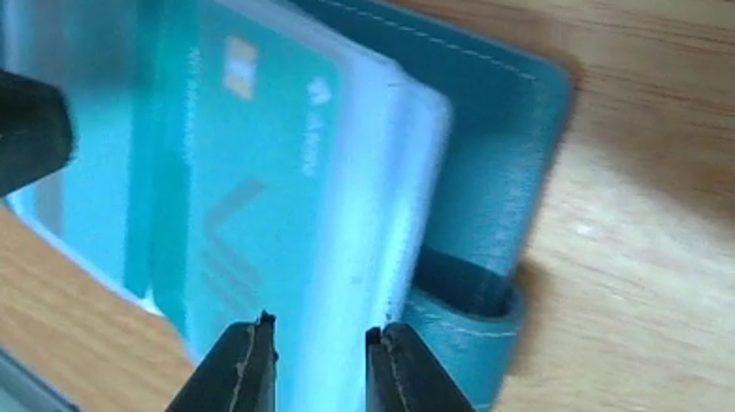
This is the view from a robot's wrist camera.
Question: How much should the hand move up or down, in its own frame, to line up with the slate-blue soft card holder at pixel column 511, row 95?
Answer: 20 millimeters up.

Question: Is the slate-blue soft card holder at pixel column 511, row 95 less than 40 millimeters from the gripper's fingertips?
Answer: No.

